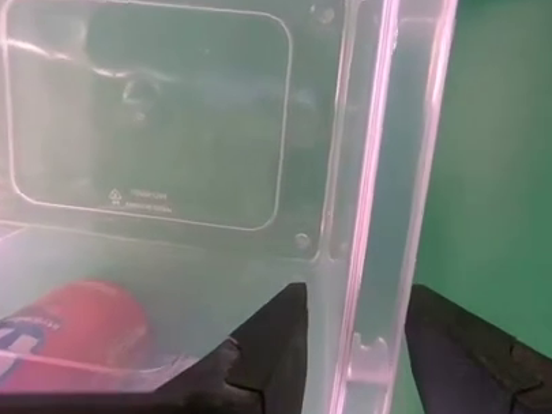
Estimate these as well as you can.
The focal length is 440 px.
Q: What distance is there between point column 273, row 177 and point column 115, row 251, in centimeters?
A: 9.6 cm
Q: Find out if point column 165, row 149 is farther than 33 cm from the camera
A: no
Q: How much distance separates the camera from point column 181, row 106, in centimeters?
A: 22.8 cm
